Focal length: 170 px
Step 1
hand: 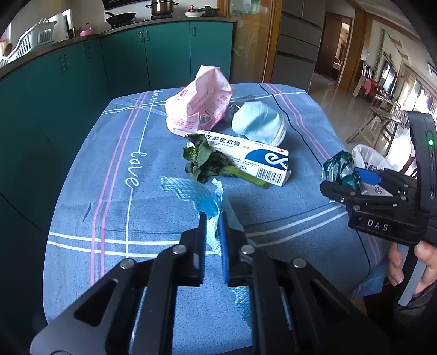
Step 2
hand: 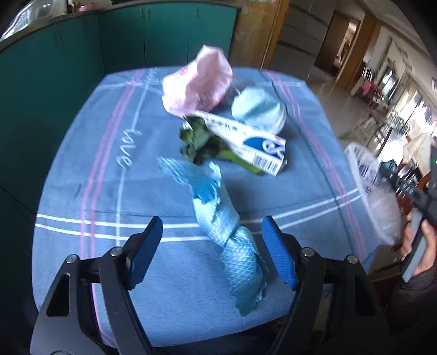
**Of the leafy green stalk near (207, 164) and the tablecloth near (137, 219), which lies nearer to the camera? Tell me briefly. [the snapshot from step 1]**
The tablecloth sits closer.

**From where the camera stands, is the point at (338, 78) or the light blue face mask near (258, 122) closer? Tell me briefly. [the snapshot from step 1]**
The closer one is the light blue face mask near (258, 122).

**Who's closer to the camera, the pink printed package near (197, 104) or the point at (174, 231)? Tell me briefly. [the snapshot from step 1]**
The point at (174, 231) sits closer.

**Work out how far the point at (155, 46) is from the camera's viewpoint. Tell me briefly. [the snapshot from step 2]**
Its depth is about 116.7 cm.

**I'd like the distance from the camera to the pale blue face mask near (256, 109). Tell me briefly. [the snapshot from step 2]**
Around 19.7 cm.

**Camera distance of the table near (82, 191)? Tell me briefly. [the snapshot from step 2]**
Roughly 15.8 cm.

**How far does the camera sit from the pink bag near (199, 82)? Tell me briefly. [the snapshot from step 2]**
Estimated at 23.3 cm.

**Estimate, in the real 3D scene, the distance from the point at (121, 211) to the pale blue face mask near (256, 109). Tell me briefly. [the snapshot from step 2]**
Approximately 19.9 cm.

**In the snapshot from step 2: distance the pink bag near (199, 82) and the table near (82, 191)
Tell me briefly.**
About 22.7 cm.

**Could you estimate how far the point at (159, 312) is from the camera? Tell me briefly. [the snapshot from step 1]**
3.9 cm from the camera.

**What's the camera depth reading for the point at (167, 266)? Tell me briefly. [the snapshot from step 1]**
6.4 cm, roughly.

